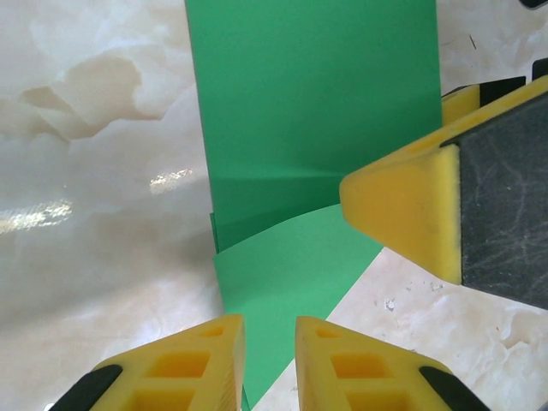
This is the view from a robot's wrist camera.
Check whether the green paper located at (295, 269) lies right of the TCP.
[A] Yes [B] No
A
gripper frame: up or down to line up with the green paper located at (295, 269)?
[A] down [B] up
A
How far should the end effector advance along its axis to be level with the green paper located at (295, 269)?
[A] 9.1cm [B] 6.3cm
B
